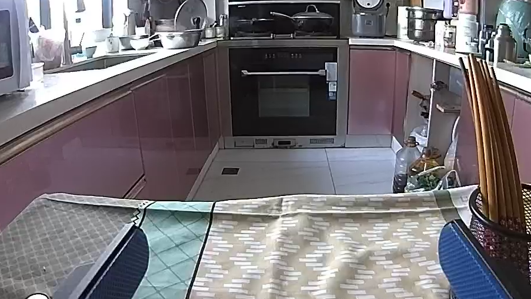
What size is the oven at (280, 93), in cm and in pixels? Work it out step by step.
Real size: about 82.7 cm
Edges: (229, 93), (347, 95)
Size in the image = sqrt((347 - 229)^2 + (95 - 93)^2) = 118 px
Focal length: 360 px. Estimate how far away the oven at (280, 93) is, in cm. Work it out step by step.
Distance from the camera = focal length * real size / size in the image = 360 * 82.7 / 118 = 252.3 cm
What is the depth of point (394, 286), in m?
0.294
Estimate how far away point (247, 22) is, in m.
2.599
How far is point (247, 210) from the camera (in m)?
0.415
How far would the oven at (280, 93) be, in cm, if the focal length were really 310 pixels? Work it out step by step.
Distance from the camera = focal length * real size / size in the image = 310 * 82.7 / 118 = 217.3 cm
